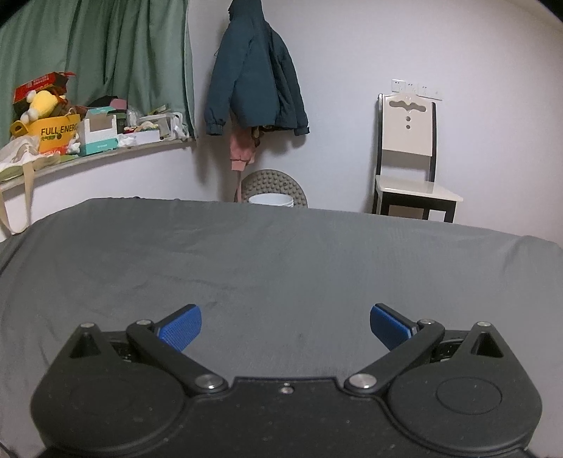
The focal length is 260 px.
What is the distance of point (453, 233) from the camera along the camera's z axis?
1.530ft

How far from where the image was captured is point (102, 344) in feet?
0.204

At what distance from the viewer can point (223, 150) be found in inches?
66.91

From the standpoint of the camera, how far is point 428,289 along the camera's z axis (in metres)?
0.301

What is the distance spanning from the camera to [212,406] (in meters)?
0.047

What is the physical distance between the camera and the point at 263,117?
1.236 meters

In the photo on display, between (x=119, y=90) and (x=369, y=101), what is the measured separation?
1.562 metres

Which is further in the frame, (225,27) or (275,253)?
(225,27)

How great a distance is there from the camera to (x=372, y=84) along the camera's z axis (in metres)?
1.355

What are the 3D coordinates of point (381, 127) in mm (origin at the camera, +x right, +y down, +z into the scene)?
(570, -702, 1384)

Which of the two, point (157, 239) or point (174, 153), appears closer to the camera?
point (157, 239)

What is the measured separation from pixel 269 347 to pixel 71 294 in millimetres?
289

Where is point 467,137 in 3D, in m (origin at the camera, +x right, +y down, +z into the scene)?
(1.191, -0.708, 1.322)

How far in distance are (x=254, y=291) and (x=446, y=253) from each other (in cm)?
32.2

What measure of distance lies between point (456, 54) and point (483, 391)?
199.6 cm

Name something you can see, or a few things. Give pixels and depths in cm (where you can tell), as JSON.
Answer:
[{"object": "hanging jacket", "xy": [253, 81], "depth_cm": 113.8}, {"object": "chair", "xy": [408, 140], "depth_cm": 137.9}, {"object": "bare grey sheet", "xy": [281, 254], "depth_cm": 38.8}, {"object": "cluttered shelf", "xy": [70, 134]}]

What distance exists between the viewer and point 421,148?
4.516 feet

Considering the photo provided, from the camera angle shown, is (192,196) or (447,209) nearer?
(447,209)
